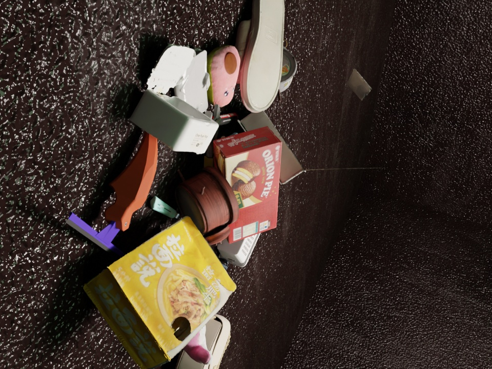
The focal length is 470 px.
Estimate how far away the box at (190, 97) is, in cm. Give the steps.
Opposite edges: (206, 52), (163, 143)
Physical size across the view ≈ 15.1 cm
Apparent size = √((206 - 163)² + (143 - 52)²) = 101 px
Depth = focal length · physical size / apparent size = 470 · 15.1 / 101 = 70.3 cm
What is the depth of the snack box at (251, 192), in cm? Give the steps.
Opposite edges: (243, 132), (260, 232)
Physical size across the view ≈ 20.1 cm
Apparent size = √((260 - 243)² + (232 - 132)²) = 101 px
Depth = focal length · physical size / apparent size = 470 · 20.1 / 101 = 93.5 cm
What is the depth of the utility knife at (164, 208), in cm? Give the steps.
Opposite edges: (151, 198), (177, 218)
Physical size across the view ≈ 6.0 cm
Apparent size = √((177 - 151)² + (218 - 198)²) = 33 px
Depth = focal length · physical size / apparent size = 470 · 6.0 / 33 = 85.5 cm
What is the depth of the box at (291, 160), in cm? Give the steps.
Opposite edges: (251, 113), (371, 168)
Physical size across the view ≈ 28.7 cm
Apparent size = √((371 - 251)² + (168 - 113)²) = 132 px
Depth = focal length · physical size / apparent size = 470 · 28.7 / 132 = 102.2 cm
